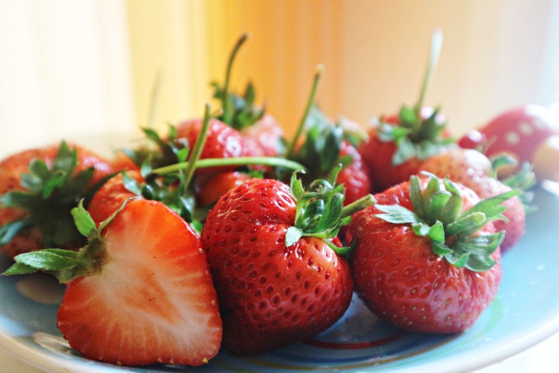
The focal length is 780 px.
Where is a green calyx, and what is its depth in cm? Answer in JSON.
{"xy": [451, 222], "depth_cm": 18.6}
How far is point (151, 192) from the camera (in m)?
0.207
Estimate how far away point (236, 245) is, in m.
0.176
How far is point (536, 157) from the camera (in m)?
0.279
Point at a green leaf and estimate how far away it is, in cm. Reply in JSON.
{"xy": [49, 259], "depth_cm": 17.0}
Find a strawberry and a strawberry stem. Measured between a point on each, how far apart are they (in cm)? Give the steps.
Strawberry: at (135, 288), depth ≈ 17.1 cm
Strawberry stem: at (232, 162), depth ≈ 22.6 cm
Gap in the image plane ≈ 3.4 cm
Depth gap = 22.6 - 17.1 = 5.5 cm
Distance = sqrt(gap in the image plane^2 + depth gap^2) = sqrt(3.4^2 + 5.5^2) = 6.5 cm
